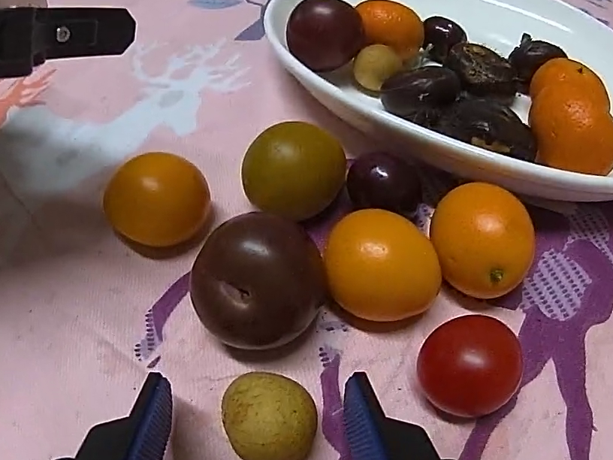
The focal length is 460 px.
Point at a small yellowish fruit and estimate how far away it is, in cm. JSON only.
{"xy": [270, 419], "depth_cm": 11.2}
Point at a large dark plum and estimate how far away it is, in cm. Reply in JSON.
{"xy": [256, 282], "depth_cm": 12.5}
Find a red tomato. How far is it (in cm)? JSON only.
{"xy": [472, 367], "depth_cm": 11.3}
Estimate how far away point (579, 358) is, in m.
0.13
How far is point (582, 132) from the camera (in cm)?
14.4
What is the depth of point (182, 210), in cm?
16.0
